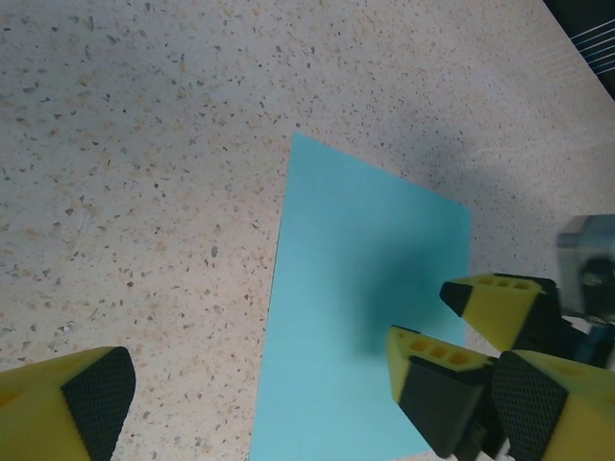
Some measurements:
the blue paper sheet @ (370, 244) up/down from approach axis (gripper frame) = 5.1cm down
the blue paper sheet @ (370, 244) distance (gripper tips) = 16.8cm
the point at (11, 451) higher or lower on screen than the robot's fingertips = lower
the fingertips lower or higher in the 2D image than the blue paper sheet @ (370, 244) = lower
